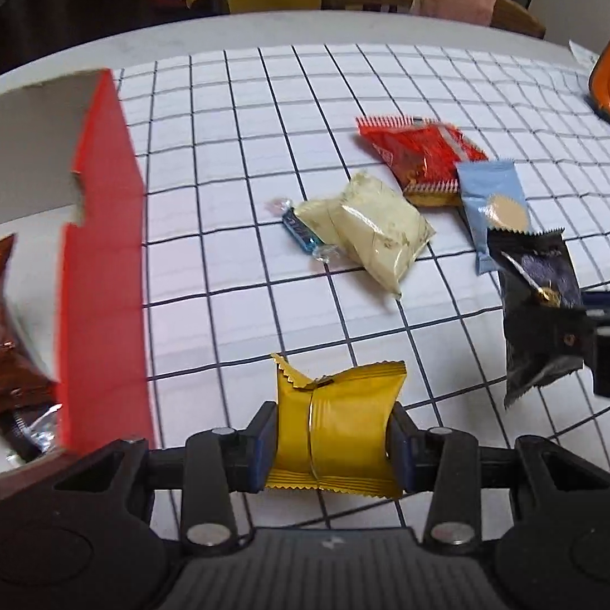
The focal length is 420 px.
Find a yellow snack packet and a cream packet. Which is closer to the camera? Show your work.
Yellow snack packet: pixel (336, 432), depth ≈ 13.8 cm
Cream packet: pixel (375, 228), depth ≈ 23.8 cm
Compare the depths: 13.8 < 23.8
Closer: yellow snack packet
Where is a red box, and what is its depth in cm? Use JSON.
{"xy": [105, 253], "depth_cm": 17.1}
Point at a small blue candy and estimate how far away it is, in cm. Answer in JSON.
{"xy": [300, 228], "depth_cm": 26.7}
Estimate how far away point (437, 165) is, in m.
0.281
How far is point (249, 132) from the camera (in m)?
0.321
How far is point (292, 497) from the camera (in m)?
0.201
